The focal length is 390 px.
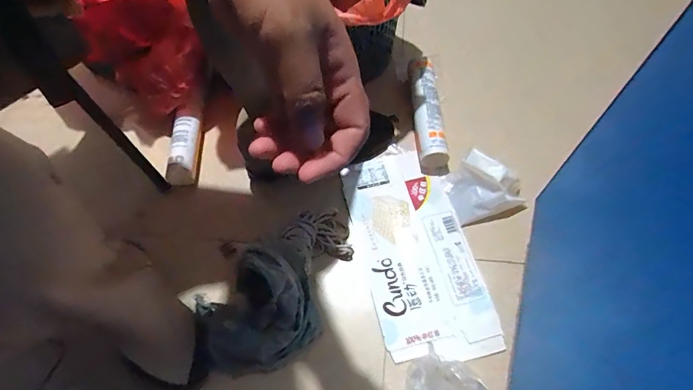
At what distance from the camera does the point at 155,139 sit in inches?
29.47

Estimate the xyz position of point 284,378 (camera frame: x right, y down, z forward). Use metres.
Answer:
(-0.086, 0.253, 0.539)

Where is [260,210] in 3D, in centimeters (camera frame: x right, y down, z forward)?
(-14.6, 2.5, 66.4)

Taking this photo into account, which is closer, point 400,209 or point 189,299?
point 189,299

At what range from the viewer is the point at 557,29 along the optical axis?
49.8 cm

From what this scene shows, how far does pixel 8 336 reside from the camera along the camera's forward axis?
281mm

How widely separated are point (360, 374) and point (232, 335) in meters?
0.180

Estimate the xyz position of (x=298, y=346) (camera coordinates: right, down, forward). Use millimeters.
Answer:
(-66, 205, 532)

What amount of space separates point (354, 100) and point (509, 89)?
53.3 cm

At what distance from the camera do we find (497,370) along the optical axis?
20.64 inches

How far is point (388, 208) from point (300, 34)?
47.1cm

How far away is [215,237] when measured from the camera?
2.102 feet

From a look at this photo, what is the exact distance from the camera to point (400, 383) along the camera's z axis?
521 mm

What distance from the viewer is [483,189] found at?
0.628 m

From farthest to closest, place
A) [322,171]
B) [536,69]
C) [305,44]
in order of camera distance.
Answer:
[536,69], [322,171], [305,44]

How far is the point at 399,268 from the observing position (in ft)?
1.955

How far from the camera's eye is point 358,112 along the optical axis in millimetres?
235

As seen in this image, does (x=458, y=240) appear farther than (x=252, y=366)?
Yes

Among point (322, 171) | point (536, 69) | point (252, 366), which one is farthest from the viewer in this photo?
point (536, 69)

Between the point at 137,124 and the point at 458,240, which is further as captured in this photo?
the point at 137,124

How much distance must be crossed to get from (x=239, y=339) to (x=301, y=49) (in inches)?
16.92

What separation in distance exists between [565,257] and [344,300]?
301mm

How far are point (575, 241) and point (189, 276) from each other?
53.4 centimetres
